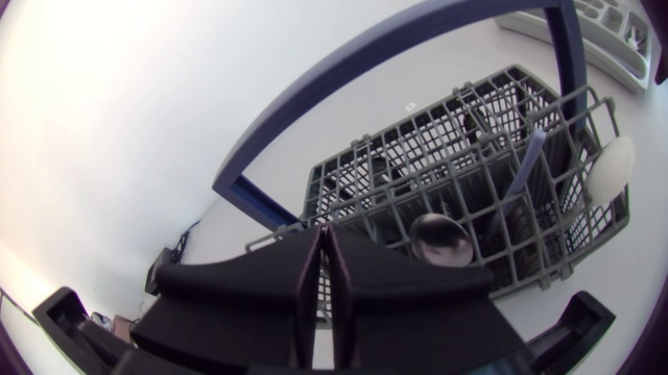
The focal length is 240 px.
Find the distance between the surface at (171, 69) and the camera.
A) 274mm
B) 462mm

B

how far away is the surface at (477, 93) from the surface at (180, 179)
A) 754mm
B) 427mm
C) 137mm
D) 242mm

A

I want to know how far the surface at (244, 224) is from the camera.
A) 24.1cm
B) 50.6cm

B

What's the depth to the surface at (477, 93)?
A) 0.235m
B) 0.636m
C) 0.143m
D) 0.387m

C

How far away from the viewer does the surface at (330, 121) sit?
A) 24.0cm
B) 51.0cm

B

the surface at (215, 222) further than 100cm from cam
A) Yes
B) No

B

